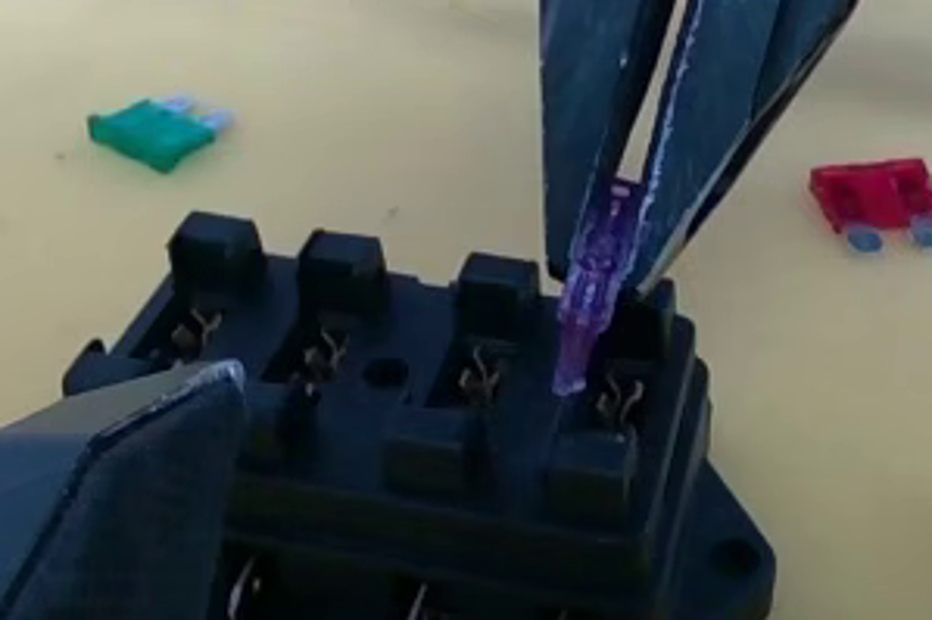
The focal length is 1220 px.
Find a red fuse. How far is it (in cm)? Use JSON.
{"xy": [880, 194], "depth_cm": 20.7}
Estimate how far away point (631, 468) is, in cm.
11.8
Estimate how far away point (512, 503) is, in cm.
12.2
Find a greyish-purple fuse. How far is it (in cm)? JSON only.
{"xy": [600, 294], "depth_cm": 12.3}
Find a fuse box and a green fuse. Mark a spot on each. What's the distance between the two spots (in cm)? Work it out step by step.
Fuse box: pixel (422, 496), depth: about 12.2 cm
Green fuse: pixel (148, 132), depth: about 22.2 cm
Gap across the image: about 7.8 cm
Depth gap = 22.2 - 12.2 = 10.0 cm
Distance = sqrt(gap across the image^2 + depth gap^2) = sqrt(7.8^2 + 10.0^2) = 12.7 cm
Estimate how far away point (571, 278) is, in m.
0.12
